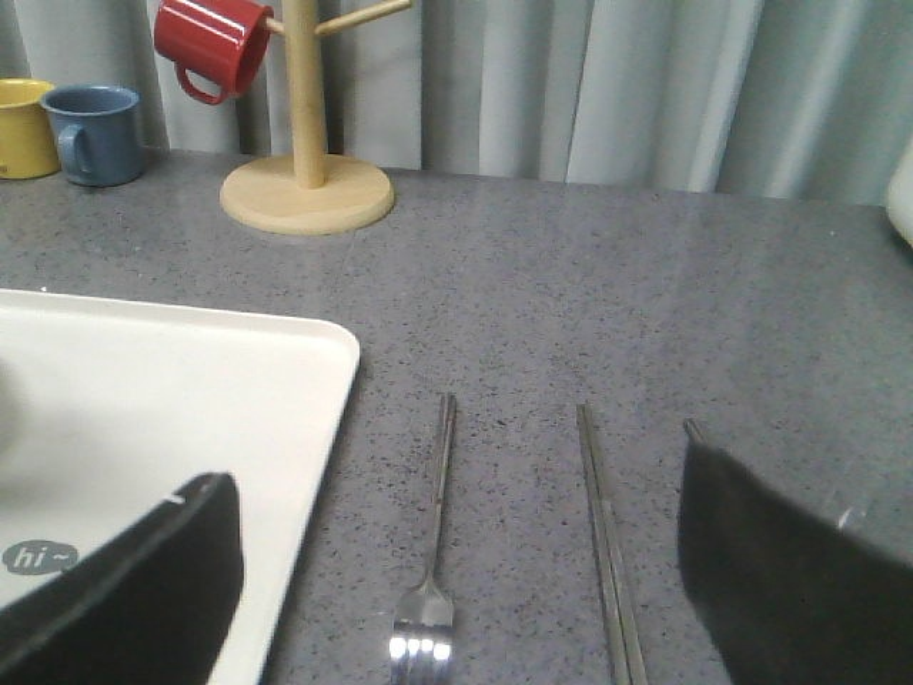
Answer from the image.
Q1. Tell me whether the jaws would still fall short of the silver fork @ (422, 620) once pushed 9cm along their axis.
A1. Yes.

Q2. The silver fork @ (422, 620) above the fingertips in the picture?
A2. No.

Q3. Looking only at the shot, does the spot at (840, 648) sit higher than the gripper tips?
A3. No.

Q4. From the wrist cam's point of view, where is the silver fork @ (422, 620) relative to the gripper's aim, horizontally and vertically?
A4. 1.6cm to the left, 14.9cm down.

